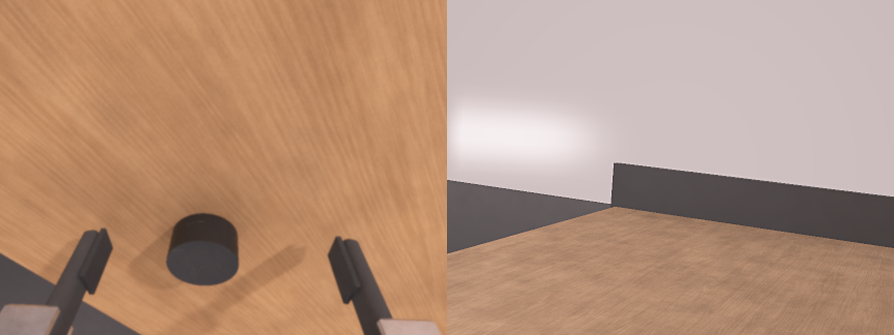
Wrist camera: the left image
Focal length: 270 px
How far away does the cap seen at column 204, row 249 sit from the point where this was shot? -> About 118 millimeters.
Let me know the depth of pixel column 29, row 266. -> About 155 millimeters.
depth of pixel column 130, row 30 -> About 86 millimeters.
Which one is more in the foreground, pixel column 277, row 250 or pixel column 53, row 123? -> Pixel column 53, row 123.
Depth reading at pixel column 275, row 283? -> About 161 millimeters.
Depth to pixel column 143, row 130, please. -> About 105 millimeters.
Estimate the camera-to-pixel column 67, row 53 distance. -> About 90 millimeters.
